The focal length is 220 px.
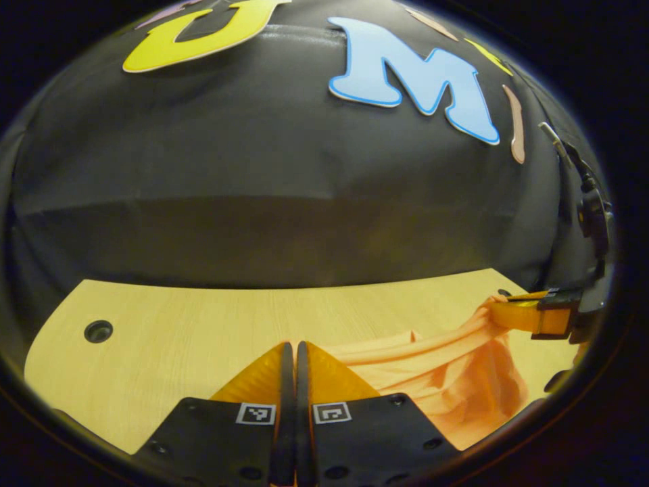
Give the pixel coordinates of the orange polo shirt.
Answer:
[442,379]

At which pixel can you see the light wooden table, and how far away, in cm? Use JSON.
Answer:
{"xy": [178, 331], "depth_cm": 22.3}

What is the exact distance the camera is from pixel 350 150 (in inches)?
11.42

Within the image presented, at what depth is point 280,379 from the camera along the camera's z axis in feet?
0.282

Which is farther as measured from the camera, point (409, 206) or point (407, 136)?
point (409, 206)

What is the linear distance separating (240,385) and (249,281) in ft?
0.928

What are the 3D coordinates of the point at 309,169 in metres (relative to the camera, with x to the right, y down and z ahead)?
(-0.019, -0.119, 0.289)

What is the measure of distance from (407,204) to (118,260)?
0.540 metres

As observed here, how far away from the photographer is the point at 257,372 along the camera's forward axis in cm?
9.2

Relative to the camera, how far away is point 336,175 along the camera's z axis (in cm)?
30.2

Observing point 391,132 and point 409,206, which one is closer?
point 391,132

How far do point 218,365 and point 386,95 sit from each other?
1.628ft

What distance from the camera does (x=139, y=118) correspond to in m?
0.184

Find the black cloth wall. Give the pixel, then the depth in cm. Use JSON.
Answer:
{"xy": [266, 203], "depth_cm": 29.3}

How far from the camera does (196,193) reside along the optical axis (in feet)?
0.851

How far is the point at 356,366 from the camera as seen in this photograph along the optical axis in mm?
222

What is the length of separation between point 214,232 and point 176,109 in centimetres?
23.3

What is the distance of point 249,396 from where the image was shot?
68 mm

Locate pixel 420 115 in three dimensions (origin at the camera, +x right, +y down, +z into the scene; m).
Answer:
(0.177, -0.252, 0.289)

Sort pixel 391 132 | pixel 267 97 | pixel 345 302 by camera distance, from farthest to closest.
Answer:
pixel 345 302, pixel 391 132, pixel 267 97
